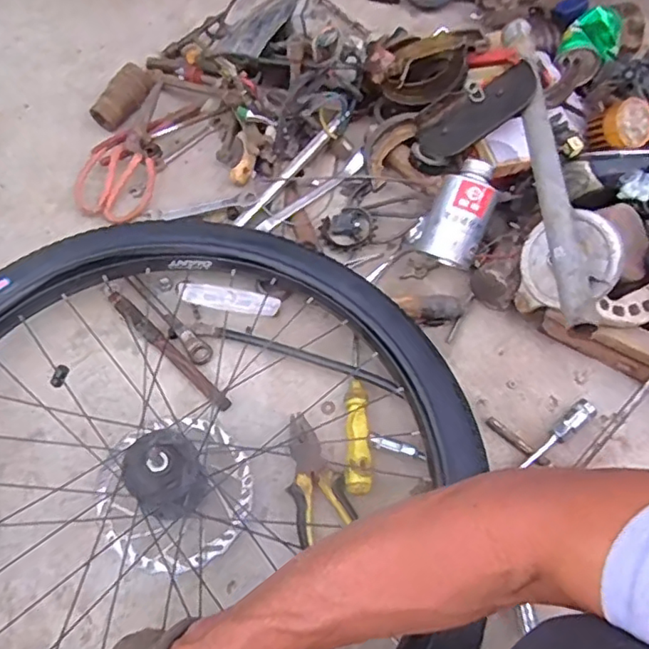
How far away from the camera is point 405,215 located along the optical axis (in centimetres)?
71.3

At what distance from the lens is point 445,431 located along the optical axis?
1.769 feet

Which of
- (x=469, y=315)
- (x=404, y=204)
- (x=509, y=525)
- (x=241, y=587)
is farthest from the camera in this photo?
(x=404, y=204)

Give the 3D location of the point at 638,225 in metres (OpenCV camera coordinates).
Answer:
(0.338, -0.106, 0.633)

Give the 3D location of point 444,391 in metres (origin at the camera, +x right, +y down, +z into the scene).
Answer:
(0.117, 0.066, 0.557)

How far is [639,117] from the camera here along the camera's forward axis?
0.65m

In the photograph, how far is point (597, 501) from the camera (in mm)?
258

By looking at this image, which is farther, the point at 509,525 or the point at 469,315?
the point at 469,315

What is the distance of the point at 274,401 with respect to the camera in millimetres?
621

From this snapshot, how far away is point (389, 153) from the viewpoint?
0.74 meters

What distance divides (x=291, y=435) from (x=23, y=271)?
33.2 centimetres

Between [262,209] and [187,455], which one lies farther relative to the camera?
[262,209]

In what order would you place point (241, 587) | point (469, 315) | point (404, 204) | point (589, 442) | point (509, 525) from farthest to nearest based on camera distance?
point (404, 204), point (469, 315), point (589, 442), point (241, 587), point (509, 525)

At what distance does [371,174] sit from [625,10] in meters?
0.41

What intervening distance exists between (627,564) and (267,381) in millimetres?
444

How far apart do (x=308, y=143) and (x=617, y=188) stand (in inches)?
14.54

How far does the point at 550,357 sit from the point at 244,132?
0.46 metres

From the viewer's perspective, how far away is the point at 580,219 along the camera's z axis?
577mm

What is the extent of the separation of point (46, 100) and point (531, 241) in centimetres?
68.7

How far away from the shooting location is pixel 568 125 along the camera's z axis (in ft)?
2.26

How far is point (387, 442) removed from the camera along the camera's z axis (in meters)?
0.59

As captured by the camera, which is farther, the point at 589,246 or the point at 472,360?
the point at 472,360

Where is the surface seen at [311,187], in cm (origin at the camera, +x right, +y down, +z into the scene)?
(-1.7, -17.4, 73.2)
